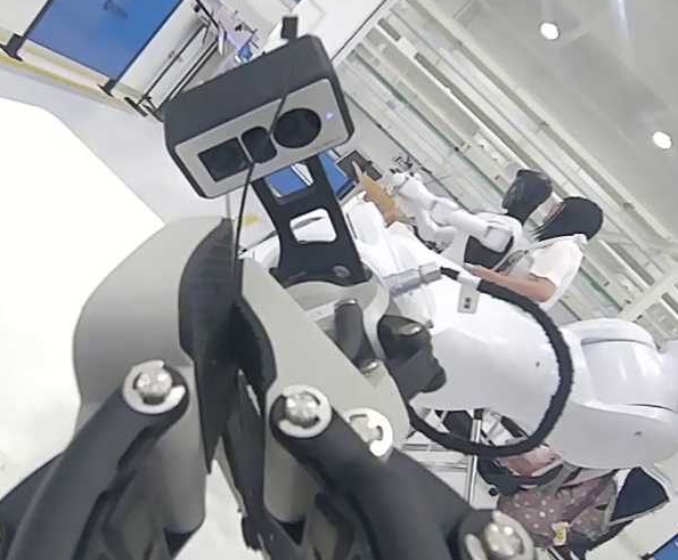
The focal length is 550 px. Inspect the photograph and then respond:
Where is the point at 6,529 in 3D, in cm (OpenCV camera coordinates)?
(-4.6, 3.5, 6.8)

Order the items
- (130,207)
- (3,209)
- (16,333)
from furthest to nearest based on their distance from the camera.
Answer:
(130,207) → (3,209) → (16,333)

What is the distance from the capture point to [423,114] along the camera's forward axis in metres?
5.487

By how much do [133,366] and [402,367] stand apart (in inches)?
4.54

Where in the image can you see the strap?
(237, 245)

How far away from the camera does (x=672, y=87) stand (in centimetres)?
492.5

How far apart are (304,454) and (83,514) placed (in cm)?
3.2

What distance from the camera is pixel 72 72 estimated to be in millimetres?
3514

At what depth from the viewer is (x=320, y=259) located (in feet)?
0.856

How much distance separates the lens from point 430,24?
5.373 meters

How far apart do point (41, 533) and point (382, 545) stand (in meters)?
0.044

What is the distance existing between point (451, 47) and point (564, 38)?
37.21 inches

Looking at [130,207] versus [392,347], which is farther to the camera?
[130,207]

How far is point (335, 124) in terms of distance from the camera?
7.75 inches

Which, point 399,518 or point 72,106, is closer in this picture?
point 399,518

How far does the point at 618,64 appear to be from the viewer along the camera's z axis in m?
5.039

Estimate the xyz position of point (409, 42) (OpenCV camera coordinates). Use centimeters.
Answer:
(67.7, -229.0, 541.5)

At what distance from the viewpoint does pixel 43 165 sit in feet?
1.863
